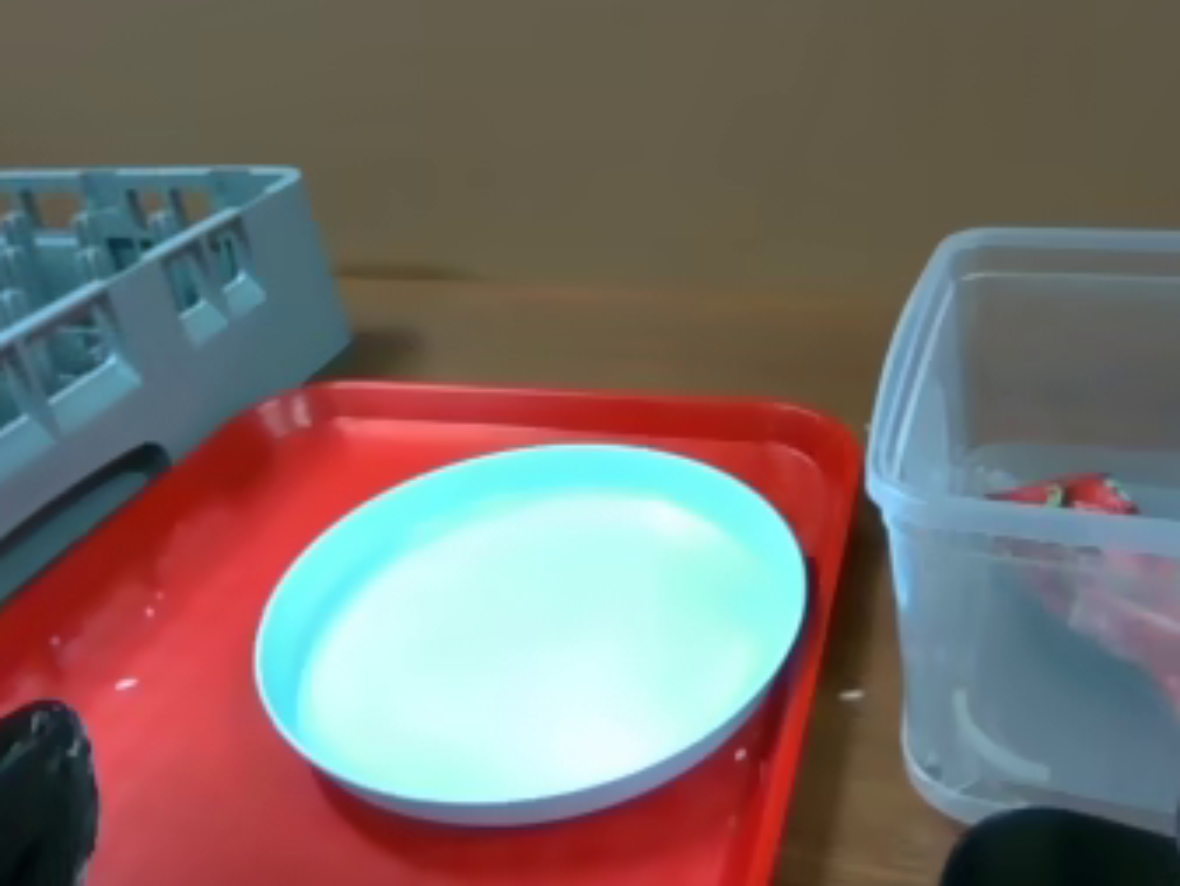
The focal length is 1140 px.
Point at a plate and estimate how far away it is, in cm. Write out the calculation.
Pixel: (526, 628)
Edges: (265, 702), (802, 568)
Size in the image = sqrt((802 - 265)^2 + (702 - 568)^2) = 553 px
Actual size: about 17.9 cm
Distance from the camera = focal length * actual size / size in the image = 1140 * 17.9 / 553 = 36.9 cm
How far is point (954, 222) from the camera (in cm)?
59.2
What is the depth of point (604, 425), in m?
0.52
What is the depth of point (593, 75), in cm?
62.5
